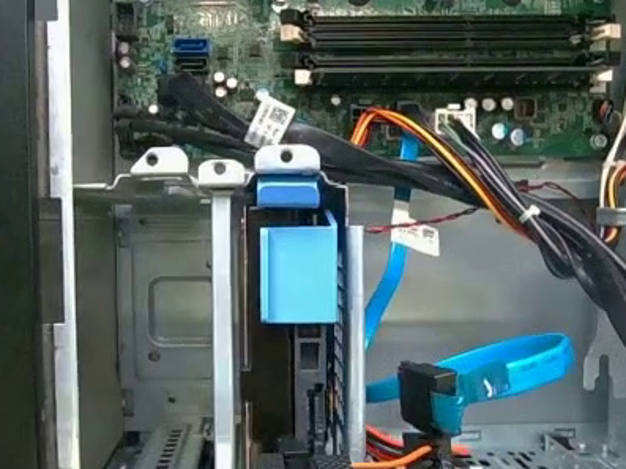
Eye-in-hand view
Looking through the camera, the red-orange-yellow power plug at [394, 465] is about 17.9 cm away.
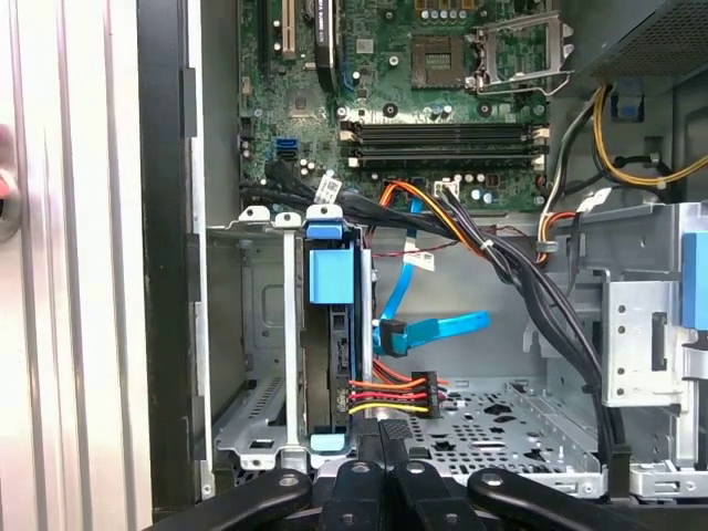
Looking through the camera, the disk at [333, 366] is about 22.0 cm away.
